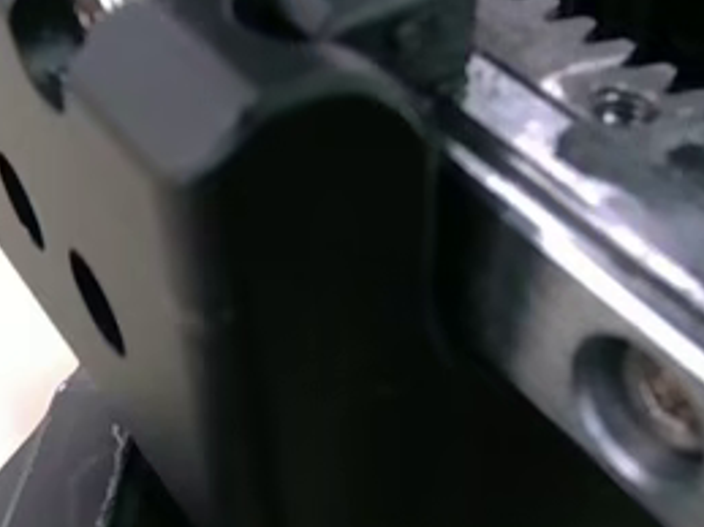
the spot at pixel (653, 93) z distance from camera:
2.1 inches.
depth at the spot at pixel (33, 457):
2.8 inches.
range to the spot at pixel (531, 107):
2.1 inches.
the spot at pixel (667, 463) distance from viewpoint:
2.0 inches.
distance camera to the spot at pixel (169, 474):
2.6 inches.
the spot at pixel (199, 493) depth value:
2.5 inches.
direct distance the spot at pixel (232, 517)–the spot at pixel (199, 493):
0.1 inches.
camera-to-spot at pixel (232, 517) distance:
2.4 inches.
